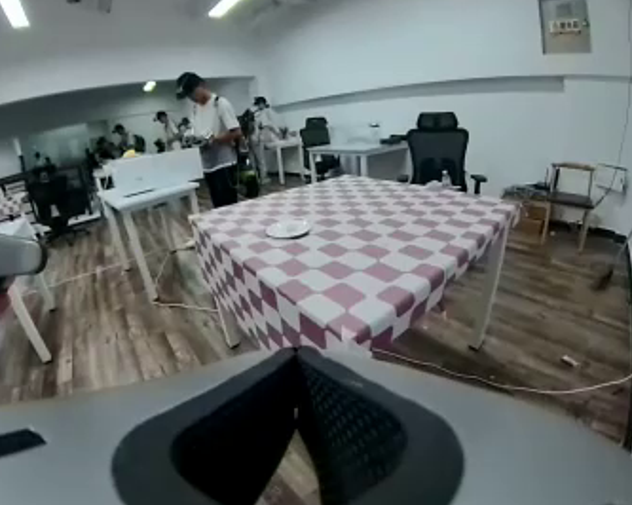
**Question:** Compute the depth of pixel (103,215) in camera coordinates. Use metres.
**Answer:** Depth: 3.99 metres.

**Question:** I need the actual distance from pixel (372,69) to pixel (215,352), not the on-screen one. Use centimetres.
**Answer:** Somewhere around 353 centimetres.

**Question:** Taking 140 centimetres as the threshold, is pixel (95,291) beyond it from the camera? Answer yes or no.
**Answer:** yes

